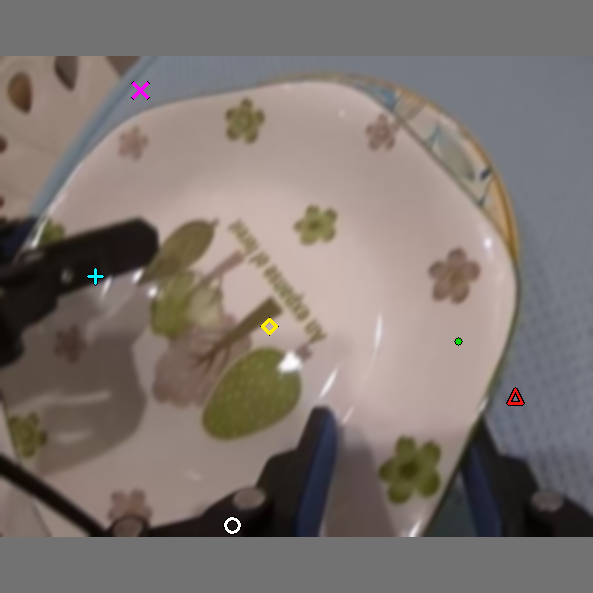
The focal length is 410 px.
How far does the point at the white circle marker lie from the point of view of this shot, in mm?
70 millimeters
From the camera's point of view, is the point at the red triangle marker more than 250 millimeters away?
nope
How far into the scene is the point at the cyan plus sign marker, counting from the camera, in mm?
129 millimeters
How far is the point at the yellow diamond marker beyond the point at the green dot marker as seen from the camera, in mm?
38 millimeters
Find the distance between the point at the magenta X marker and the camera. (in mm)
289 millimeters
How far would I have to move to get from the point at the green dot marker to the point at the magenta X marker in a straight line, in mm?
310 millimeters
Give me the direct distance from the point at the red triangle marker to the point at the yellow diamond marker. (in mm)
94 millimeters
